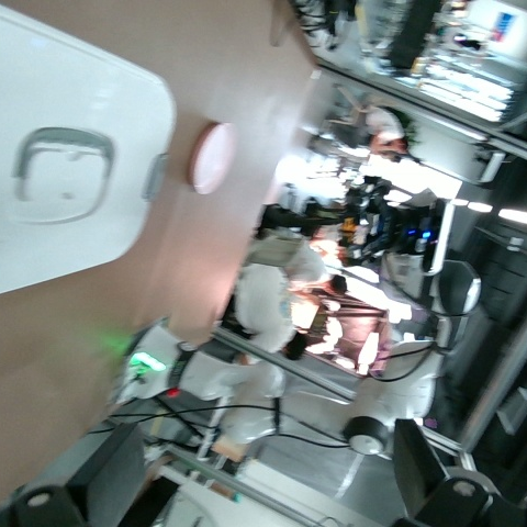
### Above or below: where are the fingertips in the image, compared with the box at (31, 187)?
below

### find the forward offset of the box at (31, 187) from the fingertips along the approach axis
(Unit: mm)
214 mm

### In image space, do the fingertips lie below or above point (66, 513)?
above

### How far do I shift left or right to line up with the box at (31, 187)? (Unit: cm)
left: 22.4 cm

